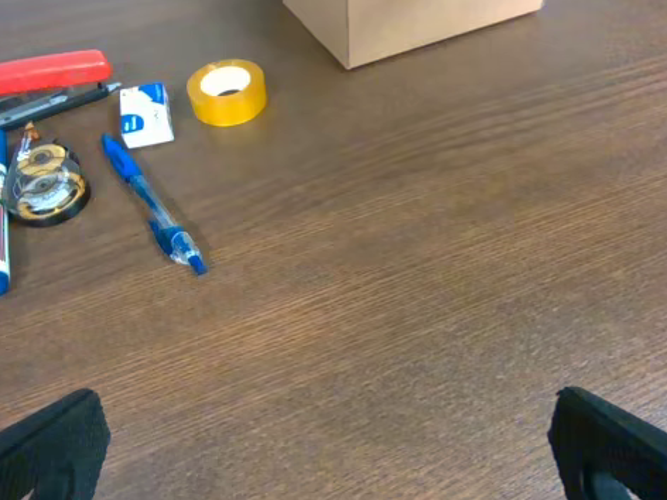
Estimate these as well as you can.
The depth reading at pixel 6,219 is 27 centimeters.
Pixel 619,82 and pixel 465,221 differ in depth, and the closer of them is pixel 465,221.
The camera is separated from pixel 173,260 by 26 centimeters.
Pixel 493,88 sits 34 centimeters from the camera.
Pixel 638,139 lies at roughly 30 centimeters from the camera.
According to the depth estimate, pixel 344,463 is 19 centimeters from the camera.
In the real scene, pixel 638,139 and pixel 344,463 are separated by 28 centimeters, point to point.
